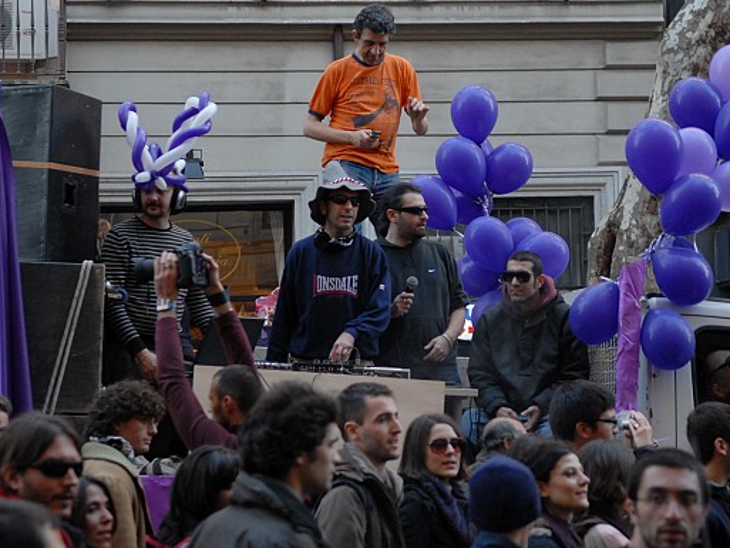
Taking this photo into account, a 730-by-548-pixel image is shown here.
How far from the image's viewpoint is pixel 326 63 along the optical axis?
748 inches

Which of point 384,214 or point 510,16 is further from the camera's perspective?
point 510,16

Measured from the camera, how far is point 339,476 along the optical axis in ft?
20.1

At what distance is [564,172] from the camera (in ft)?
62.9

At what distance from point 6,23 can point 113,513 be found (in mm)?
13090

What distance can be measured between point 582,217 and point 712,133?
8.75m

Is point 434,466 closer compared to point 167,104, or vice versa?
point 434,466

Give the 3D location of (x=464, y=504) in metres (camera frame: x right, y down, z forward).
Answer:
(0.38, 0.87, 6.87)

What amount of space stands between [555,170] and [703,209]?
372 inches

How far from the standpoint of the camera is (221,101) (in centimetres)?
1896

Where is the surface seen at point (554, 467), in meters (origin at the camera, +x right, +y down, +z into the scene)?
(0.67, 0.69, 6.45)

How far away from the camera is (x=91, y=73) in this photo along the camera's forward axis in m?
18.8

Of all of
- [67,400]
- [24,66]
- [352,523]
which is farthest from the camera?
[24,66]

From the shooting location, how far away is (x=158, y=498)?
7.20 metres

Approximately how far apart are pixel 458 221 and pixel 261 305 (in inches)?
113

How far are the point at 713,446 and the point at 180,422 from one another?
2218 mm

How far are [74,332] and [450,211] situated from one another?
3206 mm

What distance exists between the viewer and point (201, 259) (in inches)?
291

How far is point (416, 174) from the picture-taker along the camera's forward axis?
61.5 ft

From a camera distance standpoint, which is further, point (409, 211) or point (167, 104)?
point (167, 104)

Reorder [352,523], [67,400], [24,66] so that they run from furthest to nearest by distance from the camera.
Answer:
[24,66] > [67,400] > [352,523]

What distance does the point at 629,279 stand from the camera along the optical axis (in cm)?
964

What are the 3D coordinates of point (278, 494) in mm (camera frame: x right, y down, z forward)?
(-227, 578, 4775)
